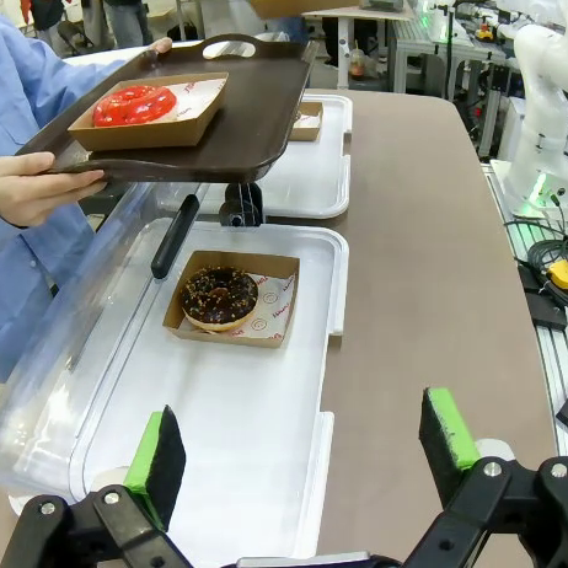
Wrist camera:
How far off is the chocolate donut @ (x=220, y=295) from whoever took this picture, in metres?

Close to 0.54 m.

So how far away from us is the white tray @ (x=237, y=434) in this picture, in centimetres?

It's about 42 cm away.

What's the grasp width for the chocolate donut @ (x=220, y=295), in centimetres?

Looks like 10 cm.

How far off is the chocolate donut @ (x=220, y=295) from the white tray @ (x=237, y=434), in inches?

I'd say 7 in.

